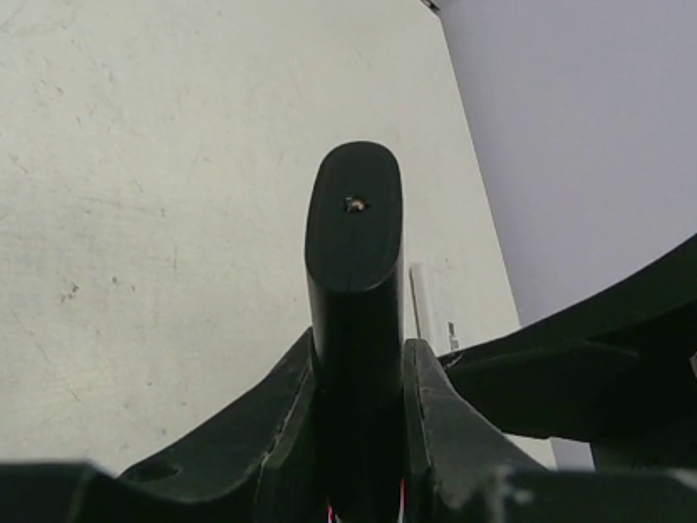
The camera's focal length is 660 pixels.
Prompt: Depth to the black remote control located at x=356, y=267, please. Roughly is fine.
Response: Maybe 4 in.

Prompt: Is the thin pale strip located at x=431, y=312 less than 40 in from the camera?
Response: yep

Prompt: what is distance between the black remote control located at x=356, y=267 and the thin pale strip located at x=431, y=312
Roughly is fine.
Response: Around 20 in, point to point.

